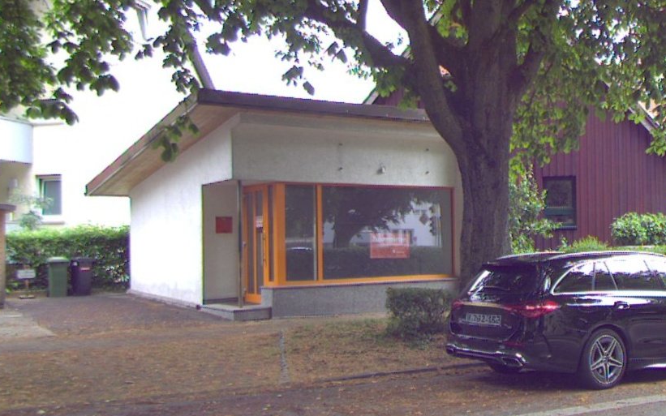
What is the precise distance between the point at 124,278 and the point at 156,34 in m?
12.9

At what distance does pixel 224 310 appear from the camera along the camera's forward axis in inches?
598

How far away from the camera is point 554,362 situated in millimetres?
8019

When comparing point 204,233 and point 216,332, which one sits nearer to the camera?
point 216,332

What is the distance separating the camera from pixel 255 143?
15.3 metres

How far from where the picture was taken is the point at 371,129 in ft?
53.3

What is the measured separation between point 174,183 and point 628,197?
11.8m

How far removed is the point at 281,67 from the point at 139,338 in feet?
13.8

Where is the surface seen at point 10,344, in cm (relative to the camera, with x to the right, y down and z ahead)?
(-427, 175, 1116)

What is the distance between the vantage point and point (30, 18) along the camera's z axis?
38.7 feet

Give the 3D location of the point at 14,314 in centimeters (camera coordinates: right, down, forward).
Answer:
(-569, 186, 1510)

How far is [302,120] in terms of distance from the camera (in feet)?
50.3

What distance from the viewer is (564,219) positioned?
70.8 ft

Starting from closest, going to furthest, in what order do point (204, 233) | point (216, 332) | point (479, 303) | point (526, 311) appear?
1. point (526, 311)
2. point (479, 303)
3. point (216, 332)
4. point (204, 233)

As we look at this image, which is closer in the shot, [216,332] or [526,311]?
[526,311]

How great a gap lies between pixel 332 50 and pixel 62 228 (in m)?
13.7

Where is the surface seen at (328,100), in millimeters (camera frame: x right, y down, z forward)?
(-46, -1940, 15296)

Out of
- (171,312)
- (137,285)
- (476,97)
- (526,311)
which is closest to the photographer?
(526,311)

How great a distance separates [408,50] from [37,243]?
13.3 meters

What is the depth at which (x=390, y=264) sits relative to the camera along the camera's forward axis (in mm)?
19386

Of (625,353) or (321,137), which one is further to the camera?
(321,137)

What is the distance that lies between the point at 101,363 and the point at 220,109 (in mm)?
6281

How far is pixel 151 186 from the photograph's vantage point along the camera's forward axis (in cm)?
1899
